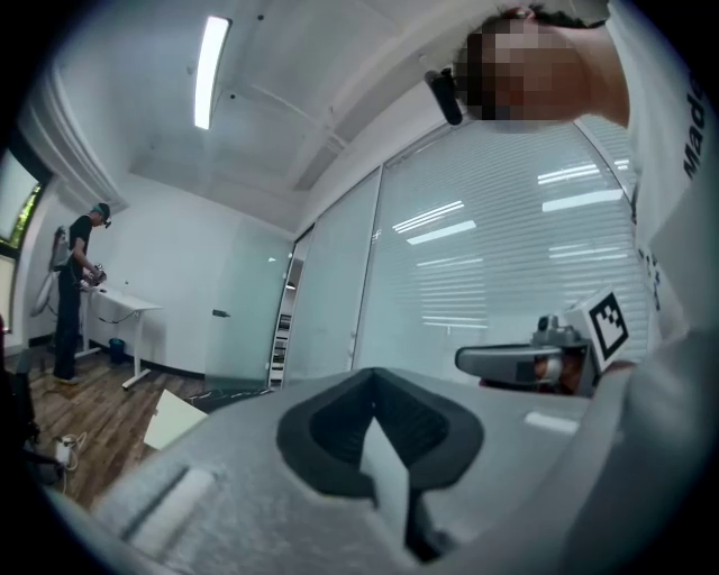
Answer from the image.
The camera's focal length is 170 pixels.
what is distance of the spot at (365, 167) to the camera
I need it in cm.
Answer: About 127.5 cm
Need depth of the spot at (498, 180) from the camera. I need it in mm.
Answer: About 488 mm
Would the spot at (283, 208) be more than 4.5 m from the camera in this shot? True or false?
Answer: False
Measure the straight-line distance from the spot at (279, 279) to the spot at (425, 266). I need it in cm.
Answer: About 227.6 cm
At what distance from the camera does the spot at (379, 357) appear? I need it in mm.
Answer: About 706 mm
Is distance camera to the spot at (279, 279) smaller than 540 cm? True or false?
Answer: True
